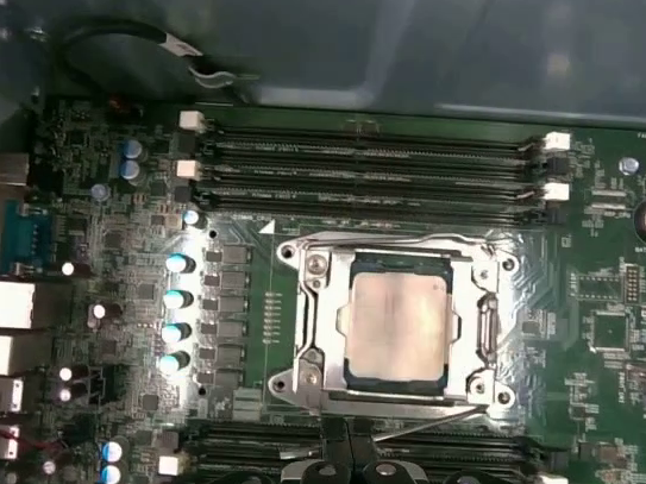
Between the spot at (x=585, y=227) and the spot at (x=491, y=61), the one lying at greater depth is the spot at (x=585, y=227).
The spot at (x=510, y=101) is at a depth of 0.194 metres.
Seen from the camera, the spot at (x=614, y=460) lies at a depth of 0.194 metres.
The spot at (x=88, y=400) and the spot at (x=510, y=101) are 0.207 metres apart.
Looking through the camera, the spot at (x=125, y=168) is about 0.193 metres away.
distance from the spot at (x=392, y=274) to the spot at (x=491, y=61) is roughly 0.086 metres
